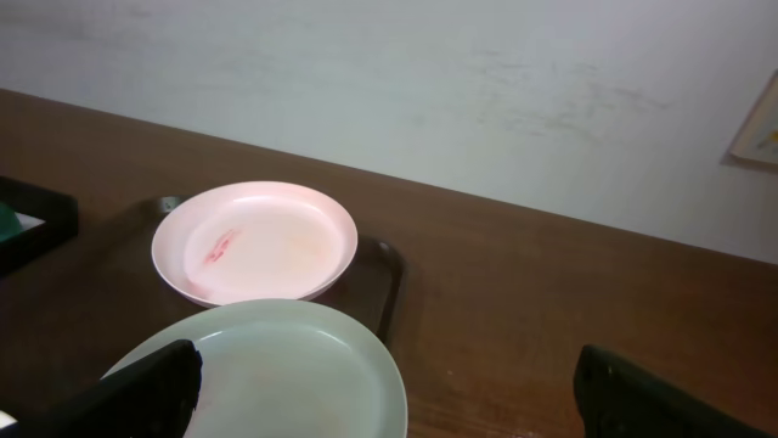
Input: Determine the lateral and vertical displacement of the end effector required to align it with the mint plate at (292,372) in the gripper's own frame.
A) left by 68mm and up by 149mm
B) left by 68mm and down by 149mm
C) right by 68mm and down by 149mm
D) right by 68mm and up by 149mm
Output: B
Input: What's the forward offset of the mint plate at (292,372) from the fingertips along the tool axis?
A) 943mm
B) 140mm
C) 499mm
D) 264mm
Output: B
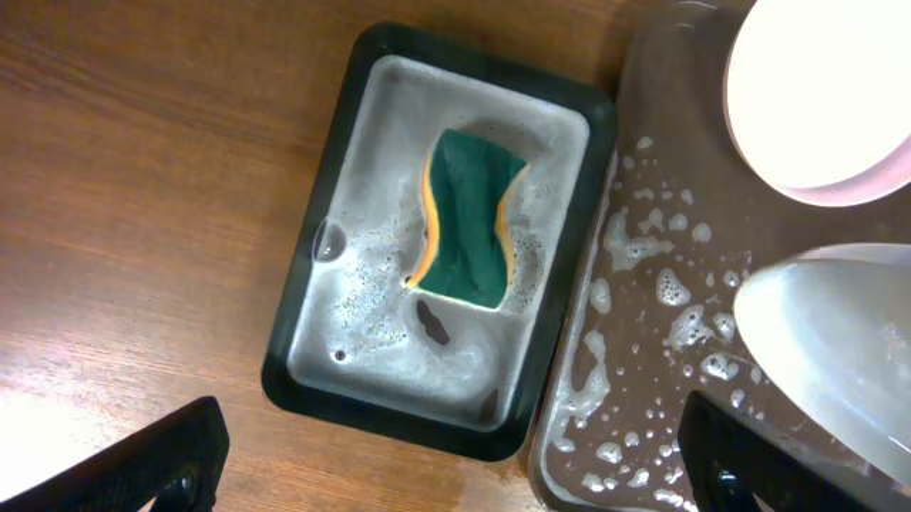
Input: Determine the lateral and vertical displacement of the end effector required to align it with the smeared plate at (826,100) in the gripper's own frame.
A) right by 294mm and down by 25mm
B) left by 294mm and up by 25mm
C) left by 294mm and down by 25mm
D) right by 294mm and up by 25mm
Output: D
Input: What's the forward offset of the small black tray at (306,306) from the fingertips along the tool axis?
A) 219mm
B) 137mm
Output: A
